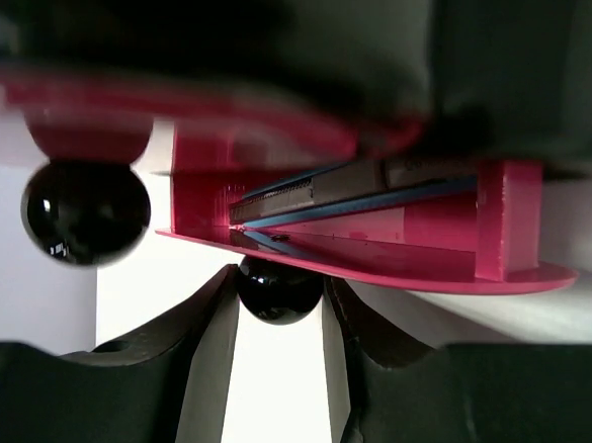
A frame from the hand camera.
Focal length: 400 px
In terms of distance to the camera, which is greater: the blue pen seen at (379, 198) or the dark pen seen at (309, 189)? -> dark pen
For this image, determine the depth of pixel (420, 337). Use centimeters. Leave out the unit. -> 12.6
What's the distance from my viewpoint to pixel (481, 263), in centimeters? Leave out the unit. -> 7.3
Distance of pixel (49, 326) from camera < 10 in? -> nope
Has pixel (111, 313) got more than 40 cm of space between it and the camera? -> yep
